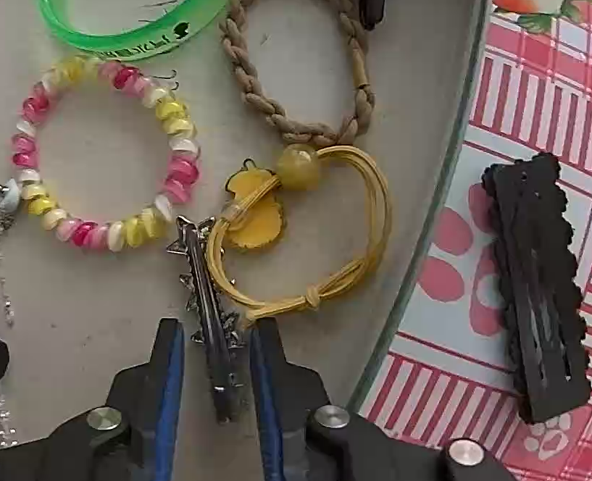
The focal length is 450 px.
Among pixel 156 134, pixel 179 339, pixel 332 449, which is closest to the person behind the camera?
pixel 332 449

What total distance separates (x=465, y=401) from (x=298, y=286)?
67mm

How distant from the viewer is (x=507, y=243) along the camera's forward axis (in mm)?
122

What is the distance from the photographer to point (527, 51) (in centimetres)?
12.5

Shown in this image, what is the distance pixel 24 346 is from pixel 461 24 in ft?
0.62

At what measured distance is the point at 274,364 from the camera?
101 millimetres

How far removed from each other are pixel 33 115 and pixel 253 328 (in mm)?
106

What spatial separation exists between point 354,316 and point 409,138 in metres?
0.05

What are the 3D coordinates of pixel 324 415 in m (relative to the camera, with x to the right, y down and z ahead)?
(0.006, 0.034, 0.083)

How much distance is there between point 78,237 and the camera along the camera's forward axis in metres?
0.13

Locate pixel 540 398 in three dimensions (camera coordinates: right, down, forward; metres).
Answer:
(0.078, 0.048, 0.117)

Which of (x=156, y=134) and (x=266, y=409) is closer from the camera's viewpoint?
(x=266, y=409)

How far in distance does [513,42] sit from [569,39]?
0.02 metres

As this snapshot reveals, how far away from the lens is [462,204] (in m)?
0.13

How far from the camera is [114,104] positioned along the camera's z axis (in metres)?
0.13

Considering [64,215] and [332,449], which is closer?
[332,449]

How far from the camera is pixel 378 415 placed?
0.13 metres

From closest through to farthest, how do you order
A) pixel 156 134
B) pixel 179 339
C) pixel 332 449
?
1. pixel 332 449
2. pixel 179 339
3. pixel 156 134

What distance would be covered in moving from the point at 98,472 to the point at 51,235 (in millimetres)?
99

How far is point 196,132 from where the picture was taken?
0.13 meters

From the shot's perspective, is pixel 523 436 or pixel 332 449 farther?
pixel 523 436

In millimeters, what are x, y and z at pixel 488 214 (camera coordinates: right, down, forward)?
(60, -7, 129)

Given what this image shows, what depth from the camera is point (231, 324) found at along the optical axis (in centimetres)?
12.9
